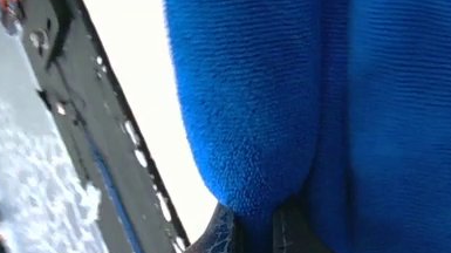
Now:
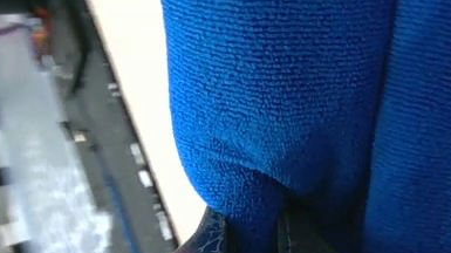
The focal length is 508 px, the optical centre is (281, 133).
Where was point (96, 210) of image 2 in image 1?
[82, 183]
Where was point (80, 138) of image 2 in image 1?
[61, 110]
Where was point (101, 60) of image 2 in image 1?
[84, 31]
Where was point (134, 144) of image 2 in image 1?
[127, 122]
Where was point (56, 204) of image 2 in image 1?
[33, 170]
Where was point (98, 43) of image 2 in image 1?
[81, 13]
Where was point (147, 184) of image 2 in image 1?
[142, 164]
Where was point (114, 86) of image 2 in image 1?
[100, 60]
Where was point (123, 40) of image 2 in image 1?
[113, 15]
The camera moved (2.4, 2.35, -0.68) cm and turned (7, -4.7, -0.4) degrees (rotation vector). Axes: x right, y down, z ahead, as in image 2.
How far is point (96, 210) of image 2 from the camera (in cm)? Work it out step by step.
Same point in image 1: (82, 183)
Lens distortion: small
Corrected for the turn = (82, 183) rotated by (-7, 4.7, 0.4) degrees = (125, 243)
Disparity in y = 243 - 210 = 33 px
Pixels from centre = 243 - 133 = 110 px
Depth = (focal length * move down - pixels from centre * move ahead) / disparity = (508 * 2.35 - 110 * (-0.68)) / 33 = (1193.8 - (-74.8)) / 33 = 1268.6 / 33 = 38.4 cm
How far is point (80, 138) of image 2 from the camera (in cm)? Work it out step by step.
Same point in image 1: (61, 110)
Lens distortion: small
Corrected for the turn = (61, 110) rotated by (-7, 4.7, 0.4) degrees = (109, 171)
Disparity in y = 171 - 138 = 33 px
Pixels from centre = 171 - 133 = 38 px
Depth = (focal length * move down - pixels from centre * move ahead) / disparity = (508 * 2.35 - 38 * (-0.68)) / 33 = (1193.8 - (-25.84)) / 33 = 1219.64 / 33 = 37.0 cm
